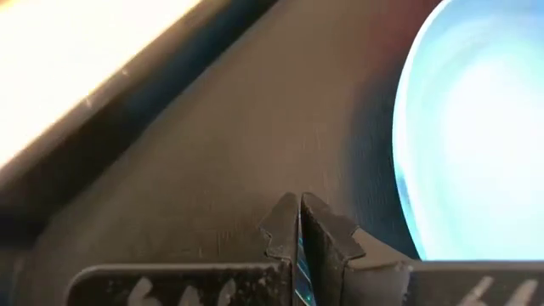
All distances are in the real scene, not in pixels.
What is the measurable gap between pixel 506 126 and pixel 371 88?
3.40 inches

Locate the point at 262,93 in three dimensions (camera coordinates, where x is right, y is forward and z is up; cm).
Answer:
(-0.7, 15.4, 3.5)

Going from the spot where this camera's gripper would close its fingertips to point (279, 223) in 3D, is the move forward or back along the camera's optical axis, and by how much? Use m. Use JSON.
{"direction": "back", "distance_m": 0.034}

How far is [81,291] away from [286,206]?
61mm

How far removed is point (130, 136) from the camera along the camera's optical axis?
14.6 centimetres

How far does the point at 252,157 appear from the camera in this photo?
6.08 inches

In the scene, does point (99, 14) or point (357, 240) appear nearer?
point (357, 240)

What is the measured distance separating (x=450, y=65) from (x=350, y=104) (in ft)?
0.220

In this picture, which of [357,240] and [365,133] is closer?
[357,240]

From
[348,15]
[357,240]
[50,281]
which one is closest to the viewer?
[357,240]

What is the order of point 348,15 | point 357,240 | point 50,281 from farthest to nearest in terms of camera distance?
point 348,15 > point 50,281 > point 357,240

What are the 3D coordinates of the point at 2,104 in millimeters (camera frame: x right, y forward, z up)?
(-129, 129, 24)

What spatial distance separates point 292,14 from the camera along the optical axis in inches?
6.58

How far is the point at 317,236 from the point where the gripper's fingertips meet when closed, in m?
0.033

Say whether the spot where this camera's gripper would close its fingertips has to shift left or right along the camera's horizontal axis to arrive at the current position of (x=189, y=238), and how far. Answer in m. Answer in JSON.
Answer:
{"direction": "left", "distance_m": 0.052}

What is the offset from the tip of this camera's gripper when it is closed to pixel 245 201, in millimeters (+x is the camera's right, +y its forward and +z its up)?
(-26, 36, -5)

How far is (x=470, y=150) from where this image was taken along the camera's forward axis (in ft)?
0.520

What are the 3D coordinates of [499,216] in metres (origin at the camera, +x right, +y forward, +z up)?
(0.126, 0.153, -0.034)

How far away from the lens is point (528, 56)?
0.577 ft

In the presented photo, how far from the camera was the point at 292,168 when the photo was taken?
0.151 meters

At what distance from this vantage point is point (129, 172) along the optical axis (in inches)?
5.51

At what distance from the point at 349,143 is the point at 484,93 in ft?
0.312

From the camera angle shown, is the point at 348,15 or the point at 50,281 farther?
the point at 348,15

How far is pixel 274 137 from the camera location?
157 mm

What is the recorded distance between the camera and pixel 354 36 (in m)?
0.172

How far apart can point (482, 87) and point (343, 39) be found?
0.298ft

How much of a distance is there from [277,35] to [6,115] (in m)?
0.142
